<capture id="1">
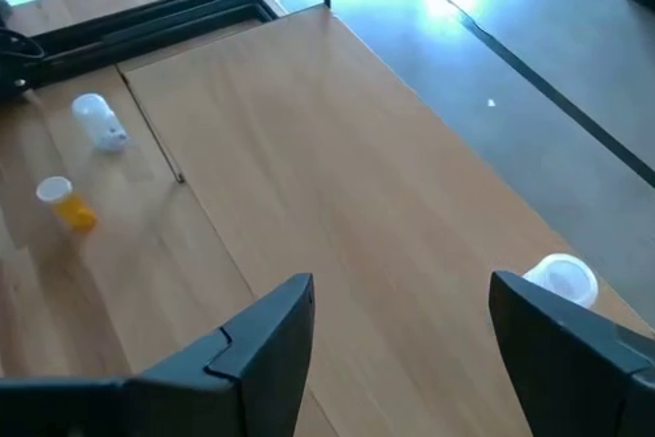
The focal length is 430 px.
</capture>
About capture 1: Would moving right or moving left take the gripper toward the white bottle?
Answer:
right
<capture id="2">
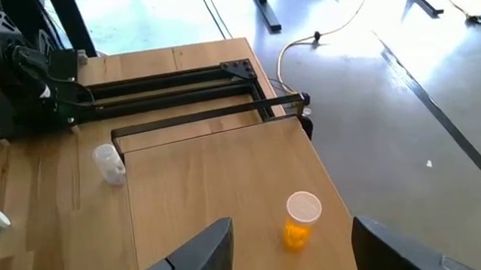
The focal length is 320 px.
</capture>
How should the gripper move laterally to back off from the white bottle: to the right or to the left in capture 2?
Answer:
right
